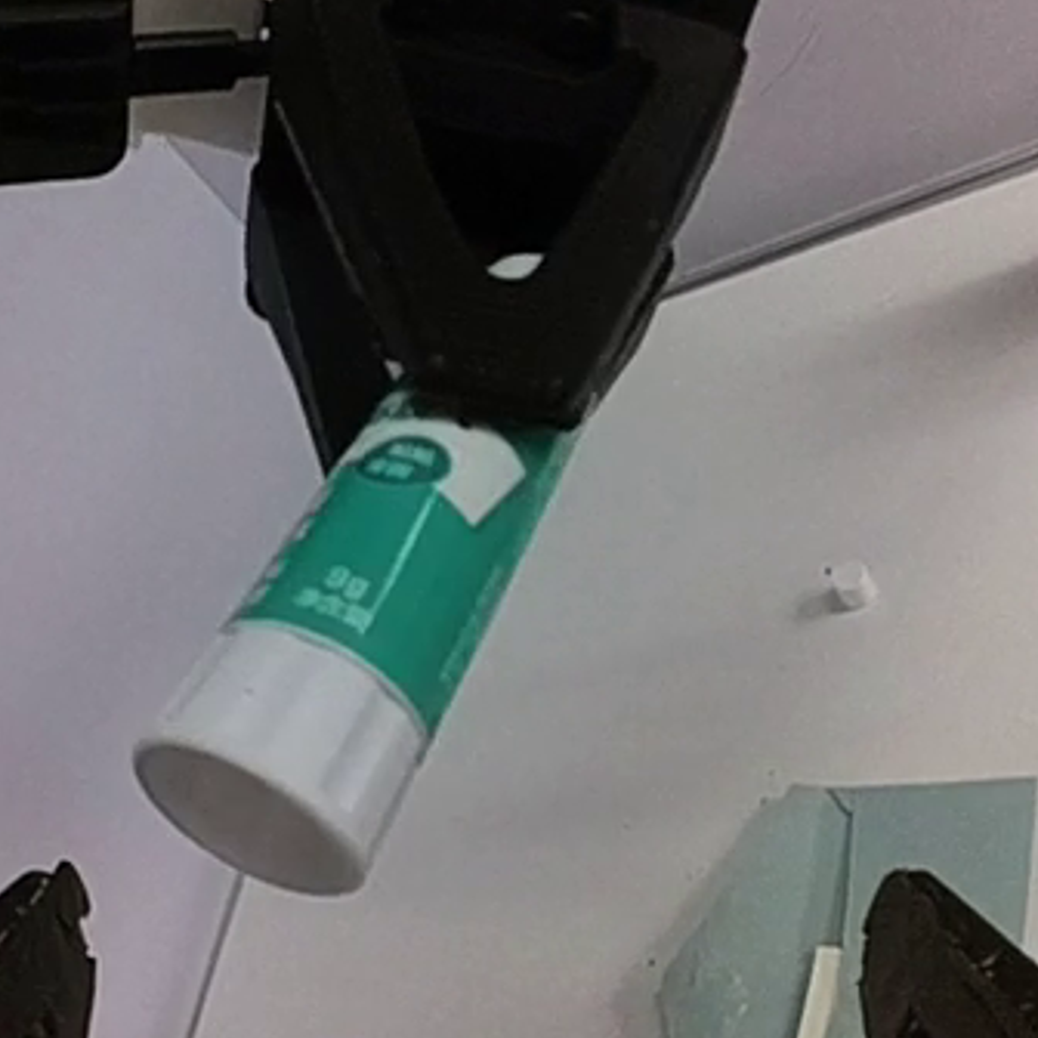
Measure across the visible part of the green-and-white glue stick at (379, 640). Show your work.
Actual span ≈ 1.8 cm
Opposite edges: (260, 582), (457, 678)
Span in pixels = √((457 − 260)² + (678 − 582)²) = 219 px
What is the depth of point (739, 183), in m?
0.823
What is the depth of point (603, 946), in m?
0.498
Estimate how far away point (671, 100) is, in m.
0.132
